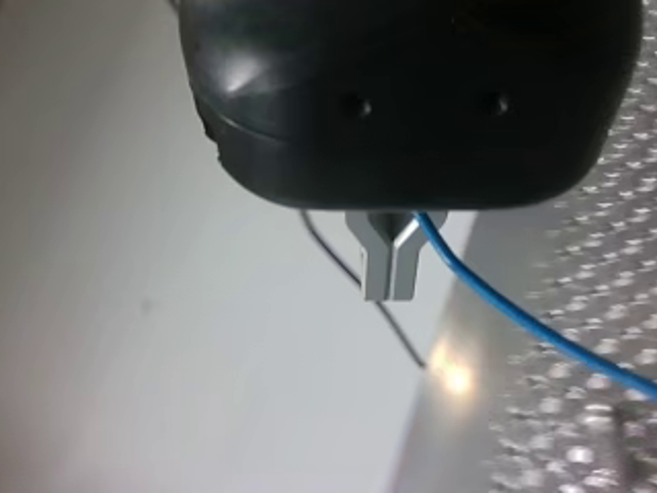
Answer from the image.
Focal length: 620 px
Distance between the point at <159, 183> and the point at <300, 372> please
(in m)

0.64 metres

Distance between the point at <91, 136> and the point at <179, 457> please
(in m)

0.94 metres

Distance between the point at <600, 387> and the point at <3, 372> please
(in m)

1.50 metres

